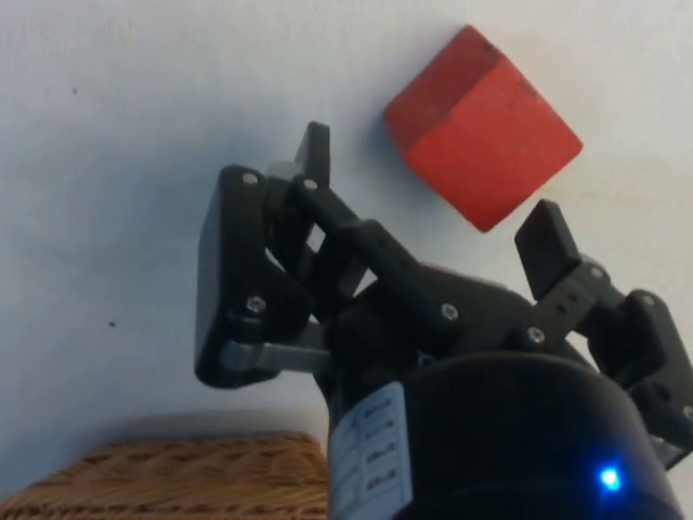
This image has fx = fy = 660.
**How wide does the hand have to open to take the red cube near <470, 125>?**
about 2.6 inches

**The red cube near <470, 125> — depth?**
about 9.2 inches

